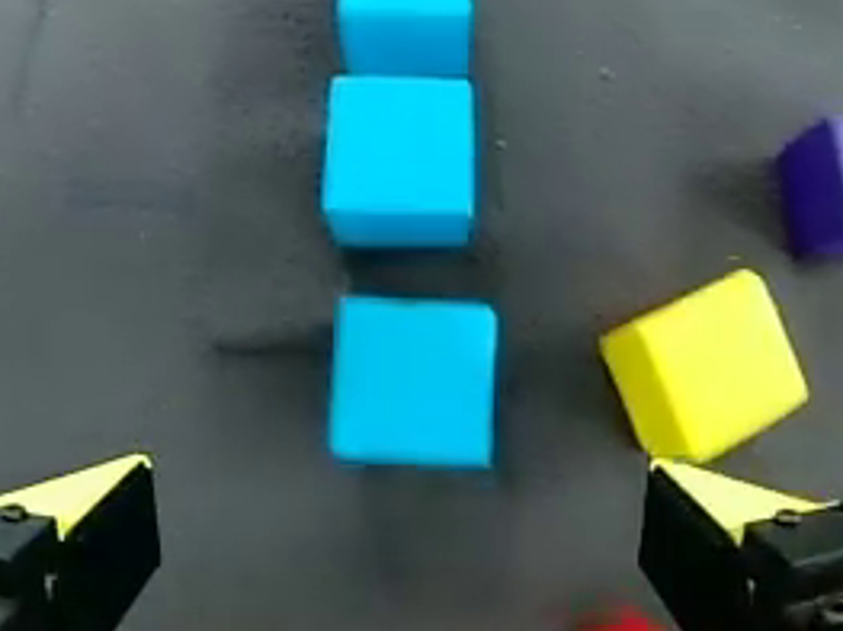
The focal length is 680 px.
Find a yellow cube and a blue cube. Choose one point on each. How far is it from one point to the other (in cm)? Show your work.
Yellow cube: pixel (703, 366), depth ≈ 12.3 cm
Blue cube: pixel (411, 376), depth ≈ 12.4 cm
Offset across the image ≈ 5.9 cm
Depth offset = 12.4 − 12.3 = 0.1 cm
Distance = √(offset across the image² + depth offset²) = √(5.9² + 0.1²) = 5.9 cm
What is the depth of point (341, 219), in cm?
13.9
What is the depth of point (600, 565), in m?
0.140
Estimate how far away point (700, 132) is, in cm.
16.9
